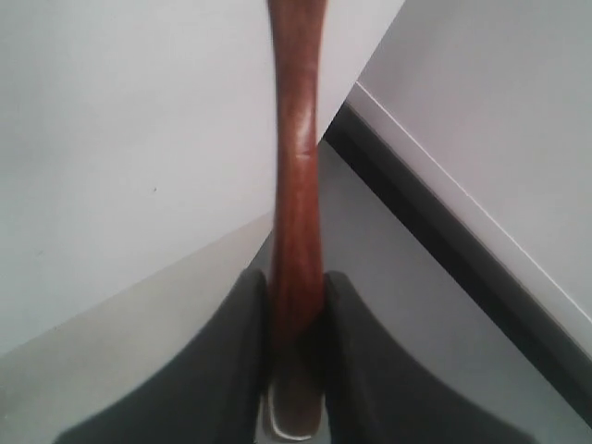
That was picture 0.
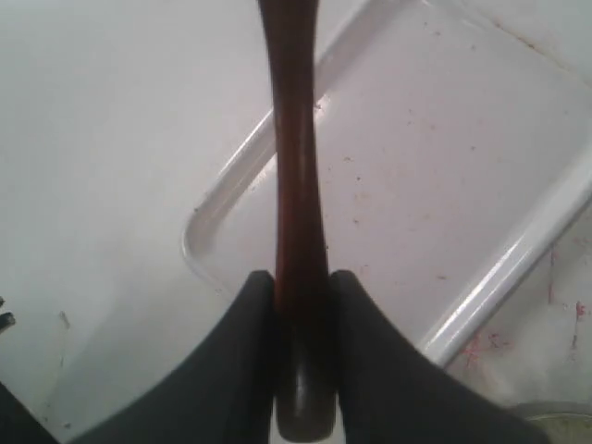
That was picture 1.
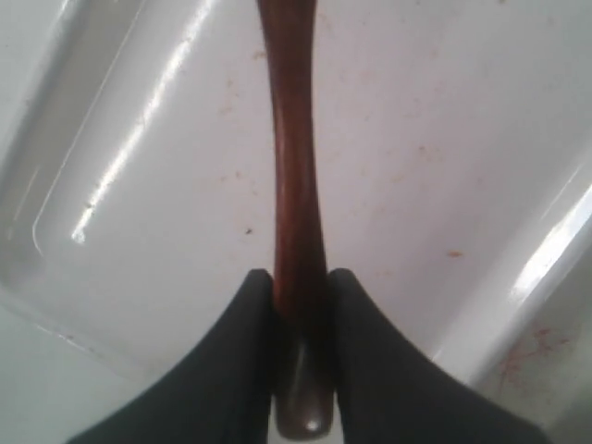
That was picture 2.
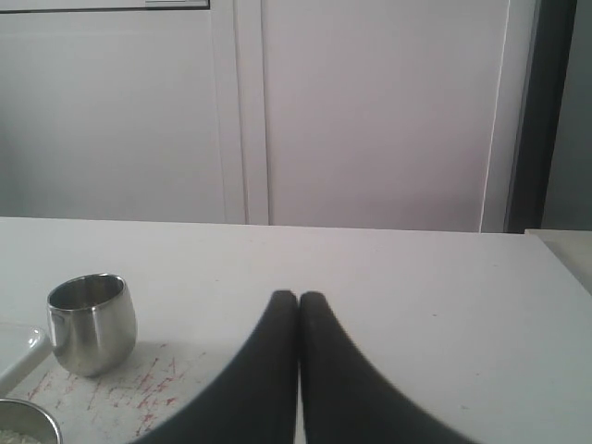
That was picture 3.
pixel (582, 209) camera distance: 41in.
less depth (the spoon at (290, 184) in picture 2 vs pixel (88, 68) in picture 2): The spoon at (290, 184) in picture 2.
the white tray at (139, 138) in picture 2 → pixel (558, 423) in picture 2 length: 8in.
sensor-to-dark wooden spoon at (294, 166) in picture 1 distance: 4in.
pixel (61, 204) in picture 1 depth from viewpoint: 14in.
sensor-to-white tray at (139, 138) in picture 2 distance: 7in.
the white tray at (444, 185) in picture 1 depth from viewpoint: 12in.
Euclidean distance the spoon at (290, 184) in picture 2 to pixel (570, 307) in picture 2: 5in.
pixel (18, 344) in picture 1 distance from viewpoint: 14in.
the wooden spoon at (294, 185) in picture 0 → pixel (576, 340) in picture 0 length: 40in.
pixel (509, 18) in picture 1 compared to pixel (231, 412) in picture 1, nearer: Pixel (231, 412) in picture 1.
